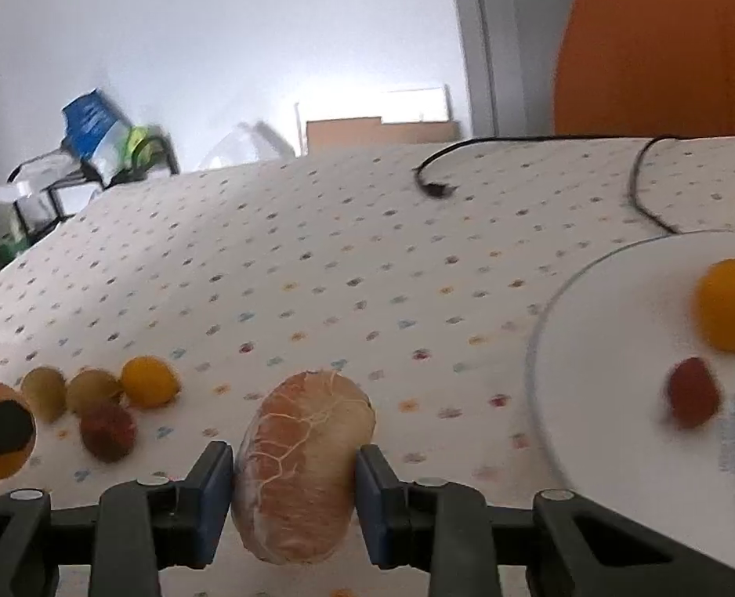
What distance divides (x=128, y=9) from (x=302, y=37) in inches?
23.44

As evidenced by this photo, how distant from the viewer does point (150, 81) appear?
174.5cm

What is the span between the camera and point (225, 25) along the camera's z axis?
1608 millimetres

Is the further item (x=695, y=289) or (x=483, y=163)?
(x=483, y=163)

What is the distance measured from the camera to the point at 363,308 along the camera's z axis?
301 millimetres

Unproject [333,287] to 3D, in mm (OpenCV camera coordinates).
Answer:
(-19, -6, 321)

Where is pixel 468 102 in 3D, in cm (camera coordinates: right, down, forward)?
(29.7, -56.0, 160.0)

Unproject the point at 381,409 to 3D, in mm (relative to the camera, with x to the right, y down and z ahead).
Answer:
(6, 45, 234)

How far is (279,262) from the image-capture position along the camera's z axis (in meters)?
0.355

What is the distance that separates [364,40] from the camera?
61.73 inches

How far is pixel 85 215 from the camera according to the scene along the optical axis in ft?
1.707

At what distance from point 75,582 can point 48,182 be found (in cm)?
197.8

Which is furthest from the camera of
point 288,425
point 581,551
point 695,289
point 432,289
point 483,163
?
point 483,163

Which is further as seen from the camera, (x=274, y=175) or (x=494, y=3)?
(x=494, y=3)

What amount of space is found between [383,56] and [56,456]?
1566 mm

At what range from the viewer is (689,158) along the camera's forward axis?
15.94 inches

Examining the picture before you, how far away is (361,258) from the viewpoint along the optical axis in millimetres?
345

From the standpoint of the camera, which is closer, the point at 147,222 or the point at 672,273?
the point at 672,273

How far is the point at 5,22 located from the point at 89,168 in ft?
2.377

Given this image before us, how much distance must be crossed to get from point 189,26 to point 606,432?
1803 millimetres

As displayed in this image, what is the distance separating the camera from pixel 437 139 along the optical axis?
1.637m

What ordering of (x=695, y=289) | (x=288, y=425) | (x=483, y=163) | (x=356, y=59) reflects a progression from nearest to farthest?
(x=288, y=425)
(x=695, y=289)
(x=483, y=163)
(x=356, y=59)

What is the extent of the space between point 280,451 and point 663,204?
0.329m
